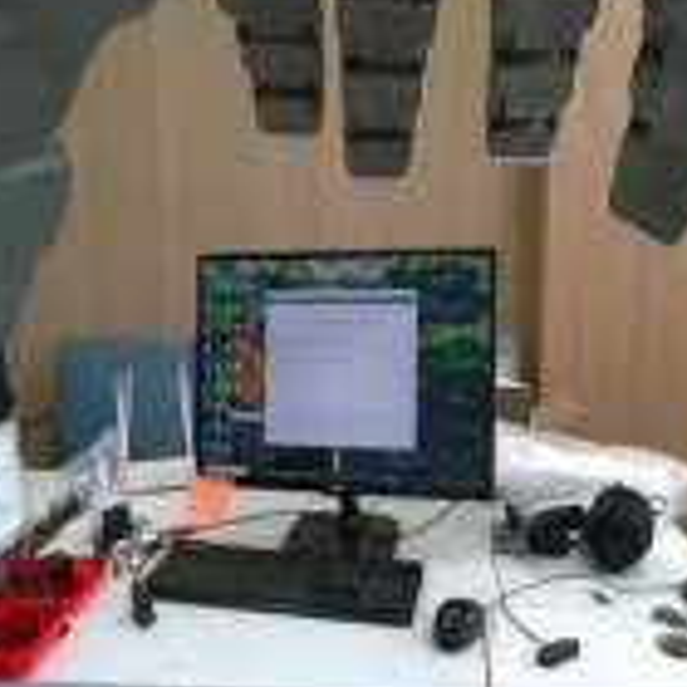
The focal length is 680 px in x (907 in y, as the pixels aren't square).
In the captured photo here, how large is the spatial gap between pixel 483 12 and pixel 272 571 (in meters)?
2.26

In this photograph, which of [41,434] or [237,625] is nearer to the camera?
[237,625]

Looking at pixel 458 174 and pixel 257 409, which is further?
pixel 458 174

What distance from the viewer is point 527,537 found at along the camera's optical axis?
1161 millimetres

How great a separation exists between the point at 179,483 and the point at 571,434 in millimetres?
1713

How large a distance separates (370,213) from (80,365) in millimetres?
1303

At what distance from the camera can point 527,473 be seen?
1189mm

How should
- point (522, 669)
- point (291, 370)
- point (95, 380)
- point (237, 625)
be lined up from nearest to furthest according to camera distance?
point (522, 669)
point (237, 625)
point (291, 370)
point (95, 380)

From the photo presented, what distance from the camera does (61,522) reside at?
1.42m

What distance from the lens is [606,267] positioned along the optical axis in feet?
8.51

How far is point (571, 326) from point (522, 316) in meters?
0.29

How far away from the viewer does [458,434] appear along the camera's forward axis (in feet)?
3.76

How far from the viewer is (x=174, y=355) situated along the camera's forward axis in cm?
269.7

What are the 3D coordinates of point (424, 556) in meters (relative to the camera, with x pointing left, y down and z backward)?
(-0.143, 0.283, -1.166)

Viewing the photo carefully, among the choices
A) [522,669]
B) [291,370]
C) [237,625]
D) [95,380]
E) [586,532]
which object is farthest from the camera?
[95,380]

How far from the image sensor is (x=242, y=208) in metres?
2.95

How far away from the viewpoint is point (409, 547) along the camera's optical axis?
3.929 ft

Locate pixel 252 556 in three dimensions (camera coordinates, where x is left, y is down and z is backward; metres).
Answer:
(0.155, 0.275, -1.138)

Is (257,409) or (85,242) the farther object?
(85,242)

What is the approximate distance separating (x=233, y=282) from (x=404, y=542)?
0.48 m

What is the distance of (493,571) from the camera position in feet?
3.63

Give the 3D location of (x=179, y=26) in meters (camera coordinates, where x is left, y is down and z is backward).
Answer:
(0.692, -1.004, -2.918)

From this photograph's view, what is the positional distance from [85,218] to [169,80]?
586mm
